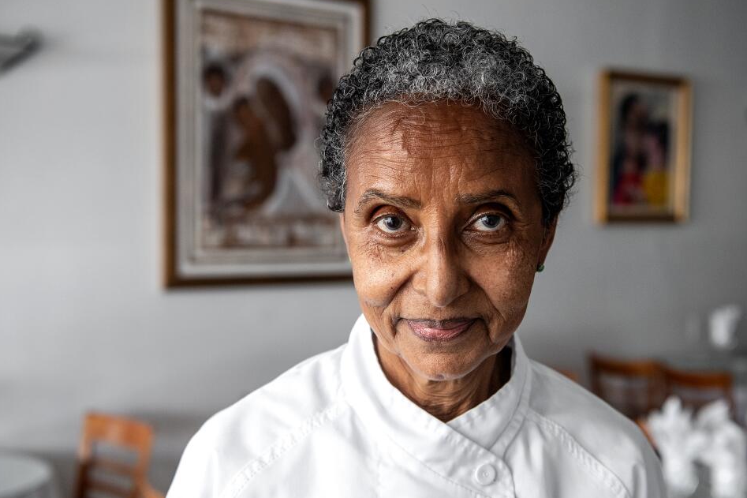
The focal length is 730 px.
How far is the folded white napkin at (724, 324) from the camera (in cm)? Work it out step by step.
Opposite edges: (729, 304), (718, 350)
True span ~ 28.9 cm
Span in pixels = sqrt((729 - 718)**2 + (350 - 304)**2) = 47 px
Distance from the camera = focal length * true span / span in pixels = 730 * 28.9 / 47 = 448.9 cm
